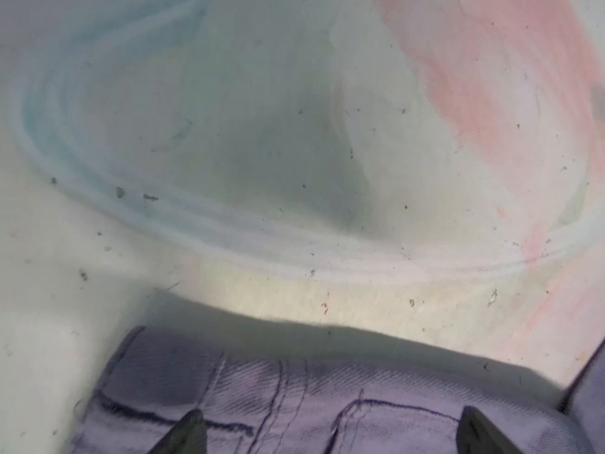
Distance of the point at (374, 383) from the lens?
Somewhere near 138 mm.

Give the depth of the waistband at (379, 381) relative to the camera.
It's about 139 mm away.

Need depth of the point at (485, 80) from the camera.
Close to 131 mm.

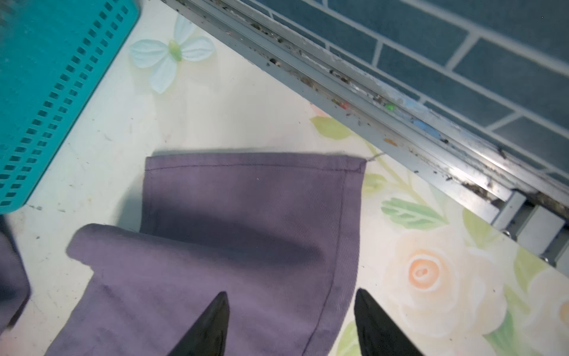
Distance of the point at (380, 235) from the lens?
Somewhere near 170 mm.

Give the depth of the hem at (246, 159) relative to the camera.
It's about 200 mm away.

Need depth of the point at (382, 329) from the camera.
Close to 69 mm.

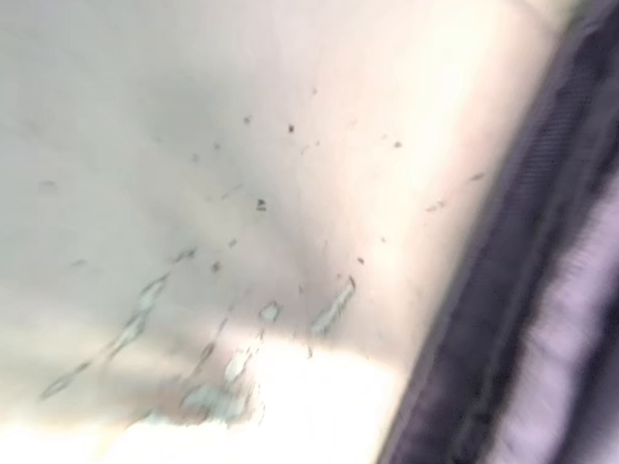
Distance of the point at (9, 382) from the lens?
Somewhere near 93 mm.

Give the depth of the point at (224, 240) relative to the camera.
It's about 96 mm away.

Need depth of the point at (431, 448) from the camera.
Close to 120 mm.

